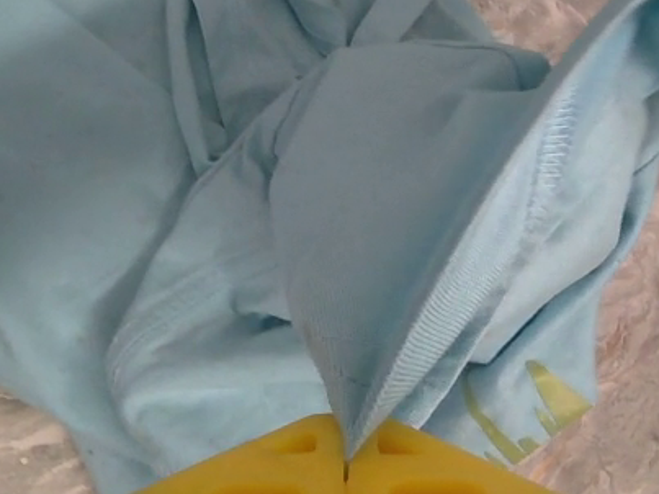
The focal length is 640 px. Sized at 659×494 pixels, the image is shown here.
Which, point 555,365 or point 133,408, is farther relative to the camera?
point 133,408

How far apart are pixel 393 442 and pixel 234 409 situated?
6.26 inches

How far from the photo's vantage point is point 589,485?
32.9cm

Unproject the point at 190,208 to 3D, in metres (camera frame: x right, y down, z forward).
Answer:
(-0.052, -0.015, 0.240)

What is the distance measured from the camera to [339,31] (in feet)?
0.902

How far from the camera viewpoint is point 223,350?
0.743ft

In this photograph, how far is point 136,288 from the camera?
242 millimetres

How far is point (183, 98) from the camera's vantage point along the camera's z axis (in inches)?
9.83

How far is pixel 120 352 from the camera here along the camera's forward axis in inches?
8.70

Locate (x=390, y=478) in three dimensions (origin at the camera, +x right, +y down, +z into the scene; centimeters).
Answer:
(0.7, 2.6, 7.3)

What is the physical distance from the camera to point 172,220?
250mm

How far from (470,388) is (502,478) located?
5.15 inches

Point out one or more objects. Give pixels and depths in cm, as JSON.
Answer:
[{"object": "t-shirt", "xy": [131, 144], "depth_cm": 24.6}]

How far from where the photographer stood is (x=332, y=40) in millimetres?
273

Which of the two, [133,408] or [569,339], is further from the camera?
[133,408]

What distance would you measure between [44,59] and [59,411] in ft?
0.416

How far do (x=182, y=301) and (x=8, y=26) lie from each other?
0.382ft

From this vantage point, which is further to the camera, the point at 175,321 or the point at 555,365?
the point at 175,321
